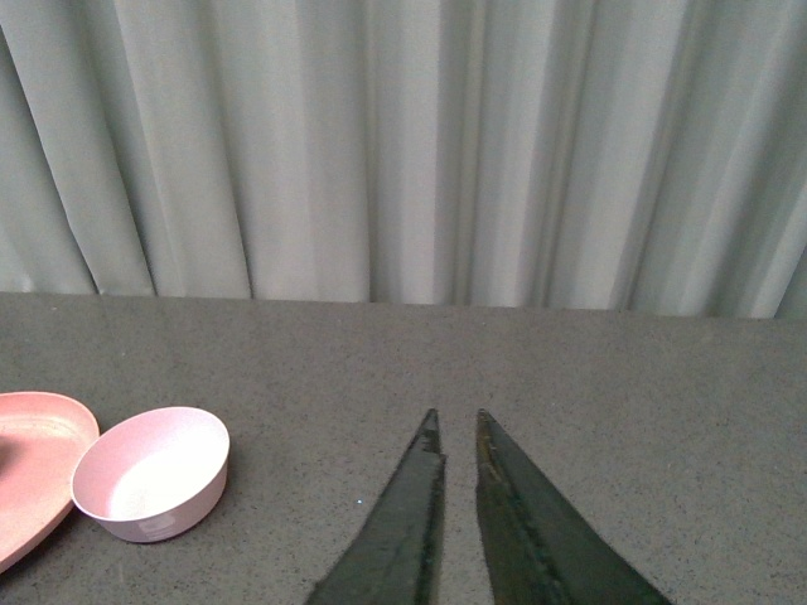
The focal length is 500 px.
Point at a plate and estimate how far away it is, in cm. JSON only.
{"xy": [48, 429], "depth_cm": 49.7}
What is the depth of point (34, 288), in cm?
74.4
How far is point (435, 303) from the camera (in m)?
0.73
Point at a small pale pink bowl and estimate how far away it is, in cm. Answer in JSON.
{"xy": [149, 479], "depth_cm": 44.2}
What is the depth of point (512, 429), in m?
0.50
